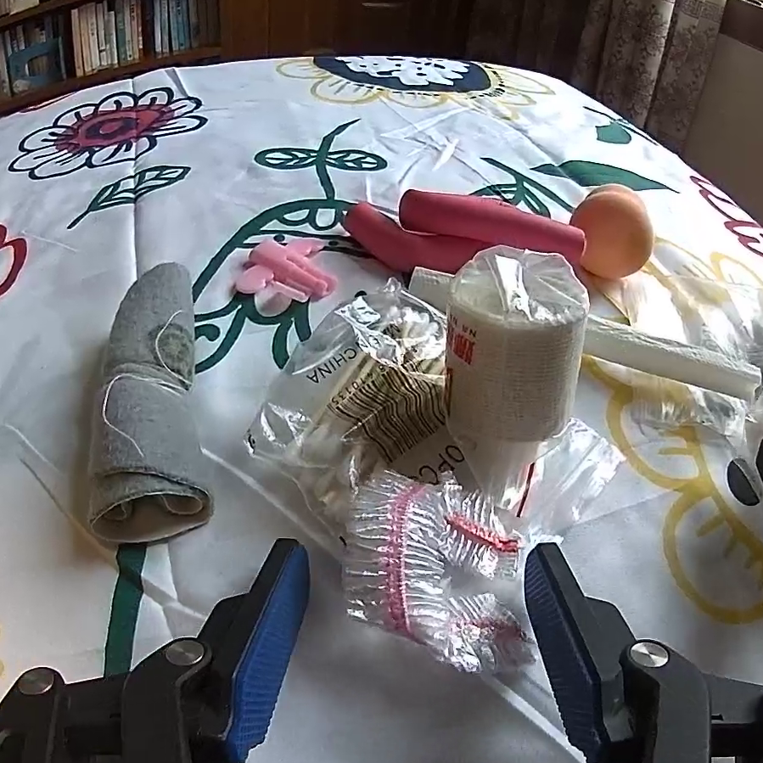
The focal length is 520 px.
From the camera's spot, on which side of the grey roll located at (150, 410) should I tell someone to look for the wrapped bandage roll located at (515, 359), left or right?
Right
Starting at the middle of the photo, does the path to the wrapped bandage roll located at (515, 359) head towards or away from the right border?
Towards
